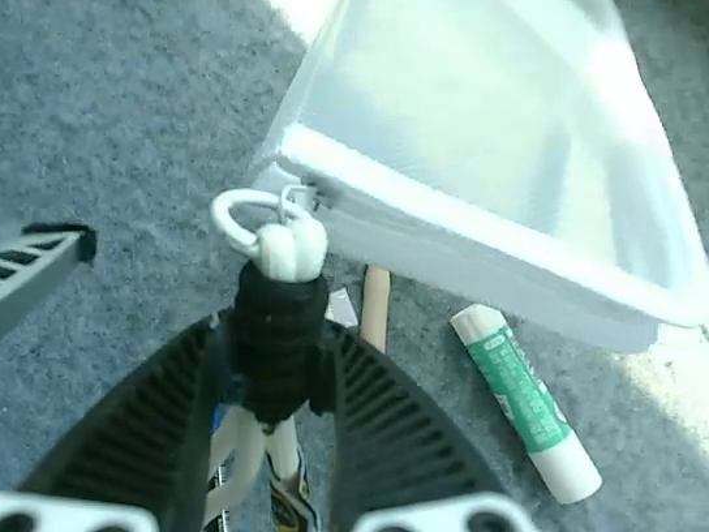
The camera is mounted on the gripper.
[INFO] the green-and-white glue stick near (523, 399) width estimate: 1.9 cm
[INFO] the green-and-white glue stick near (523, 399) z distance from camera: 22.8 cm
